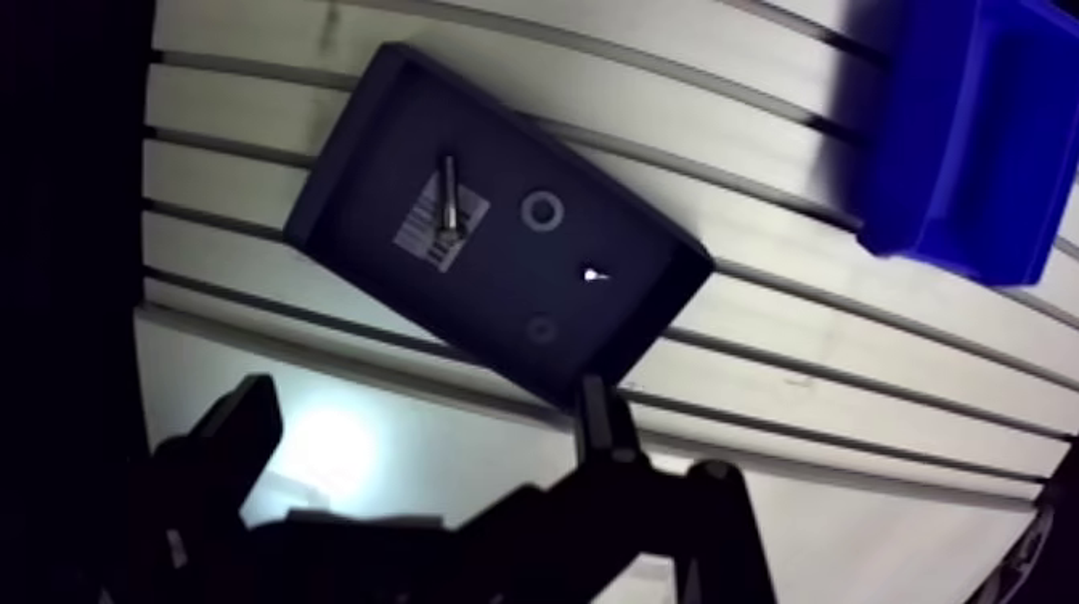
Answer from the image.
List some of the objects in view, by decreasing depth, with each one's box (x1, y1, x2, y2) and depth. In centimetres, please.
metal washer: [525, 315, 559, 345]; 36.7 cm
dark gray tray: [286, 45, 713, 408]; 35.2 cm
metal washer: [520, 190, 565, 233]; 33.2 cm
small metal screw: [437, 154, 464, 246]; 32.8 cm
blue plastic bin: [856, 0, 1079, 286]; 30.8 cm

